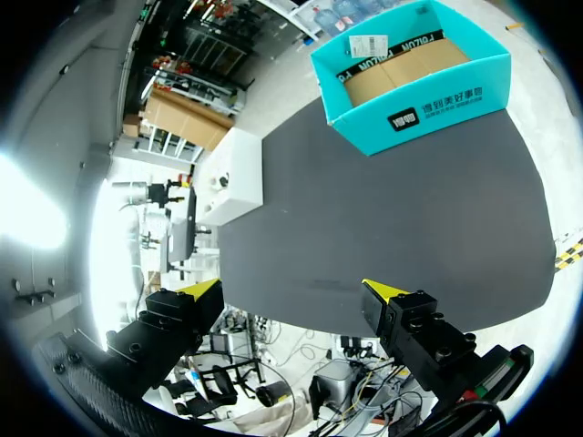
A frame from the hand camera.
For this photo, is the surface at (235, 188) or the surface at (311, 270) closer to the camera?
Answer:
Looks like the surface at (311, 270).
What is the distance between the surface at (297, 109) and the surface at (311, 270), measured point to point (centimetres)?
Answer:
Somewhere around 198.1 cm.
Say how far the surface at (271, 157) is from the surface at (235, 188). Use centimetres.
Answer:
Best guess: 18.7 cm.
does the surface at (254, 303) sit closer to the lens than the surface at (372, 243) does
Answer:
Nope.
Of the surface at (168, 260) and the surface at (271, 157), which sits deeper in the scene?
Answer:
It would be the surface at (168, 260).
